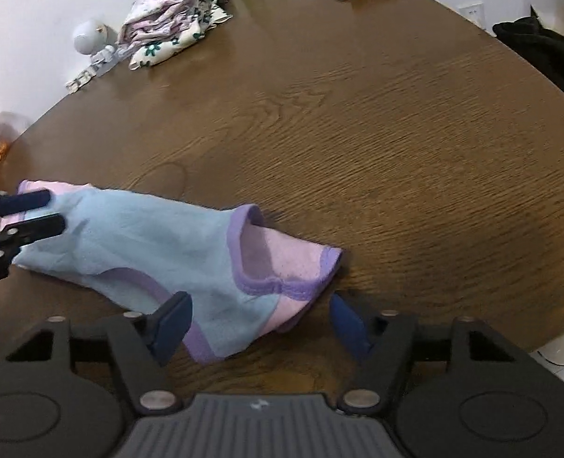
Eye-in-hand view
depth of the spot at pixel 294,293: 16.3 centimeters.
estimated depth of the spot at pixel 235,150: 27.6 centimeters.
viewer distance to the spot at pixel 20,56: 62.4 centimeters.
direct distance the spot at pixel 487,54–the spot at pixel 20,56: 97.8 centimeters.
